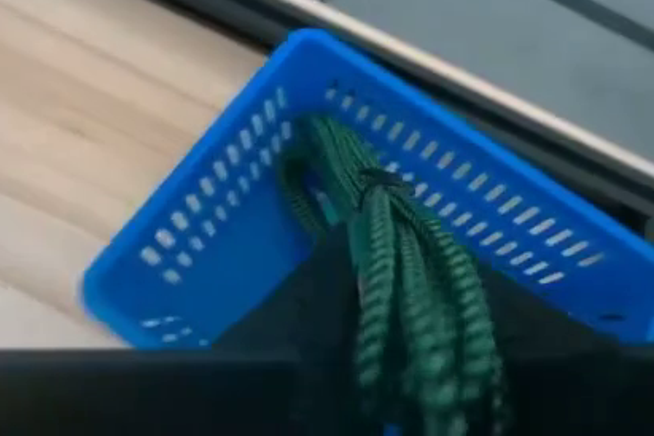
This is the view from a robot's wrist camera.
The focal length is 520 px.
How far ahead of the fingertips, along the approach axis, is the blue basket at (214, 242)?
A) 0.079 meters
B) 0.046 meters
A
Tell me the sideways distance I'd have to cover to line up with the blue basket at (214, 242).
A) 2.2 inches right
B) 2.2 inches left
B
